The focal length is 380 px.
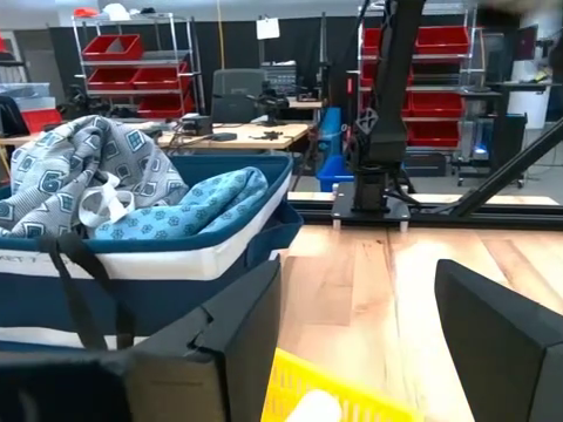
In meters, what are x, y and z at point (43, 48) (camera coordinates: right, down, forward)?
(-2.717, -1.870, 4.656)

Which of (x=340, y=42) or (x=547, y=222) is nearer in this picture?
(x=547, y=222)

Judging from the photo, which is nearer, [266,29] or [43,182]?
[43,182]

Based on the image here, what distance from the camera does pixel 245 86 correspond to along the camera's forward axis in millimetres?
2664

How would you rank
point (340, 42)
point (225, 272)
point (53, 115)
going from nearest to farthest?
1. point (225, 272)
2. point (53, 115)
3. point (340, 42)

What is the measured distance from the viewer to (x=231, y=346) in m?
0.069

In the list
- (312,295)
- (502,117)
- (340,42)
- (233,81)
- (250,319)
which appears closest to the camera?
(250,319)

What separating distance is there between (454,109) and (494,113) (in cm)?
36.0

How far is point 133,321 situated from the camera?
1.025ft

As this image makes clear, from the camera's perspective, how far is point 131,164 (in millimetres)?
421

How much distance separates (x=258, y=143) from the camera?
5.694 ft

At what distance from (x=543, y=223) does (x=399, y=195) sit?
0.231 m

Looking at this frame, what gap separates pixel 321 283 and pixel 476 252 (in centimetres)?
22.8

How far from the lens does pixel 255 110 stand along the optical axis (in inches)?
97.50

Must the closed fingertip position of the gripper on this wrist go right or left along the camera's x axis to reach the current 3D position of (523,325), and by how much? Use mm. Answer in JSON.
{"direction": "right", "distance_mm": 21}

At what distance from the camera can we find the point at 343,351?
0.344 metres

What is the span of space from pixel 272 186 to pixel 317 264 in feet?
0.566

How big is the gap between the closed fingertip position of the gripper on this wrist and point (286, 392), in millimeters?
182

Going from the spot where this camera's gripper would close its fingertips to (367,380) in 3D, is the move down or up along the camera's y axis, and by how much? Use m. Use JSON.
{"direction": "down", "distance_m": 0.121}

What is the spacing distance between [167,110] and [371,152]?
3669 millimetres

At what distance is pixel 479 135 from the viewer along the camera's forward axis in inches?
135.30

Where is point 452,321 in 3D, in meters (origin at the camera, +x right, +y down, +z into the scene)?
(0.042, 0.027, 0.089)

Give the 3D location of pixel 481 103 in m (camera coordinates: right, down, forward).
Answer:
(1.865, -1.003, 3.364)

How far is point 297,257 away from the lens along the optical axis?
0.532m

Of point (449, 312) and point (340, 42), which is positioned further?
point (340, 42)

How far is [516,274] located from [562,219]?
196 mm

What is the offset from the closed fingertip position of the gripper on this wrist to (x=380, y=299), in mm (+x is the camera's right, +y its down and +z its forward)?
(90, 80, 310)
